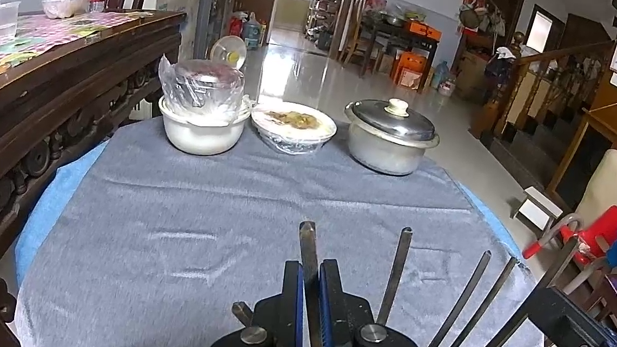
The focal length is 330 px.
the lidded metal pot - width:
0.20 m
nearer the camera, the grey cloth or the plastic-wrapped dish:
the grey cloth
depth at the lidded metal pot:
0.65 m
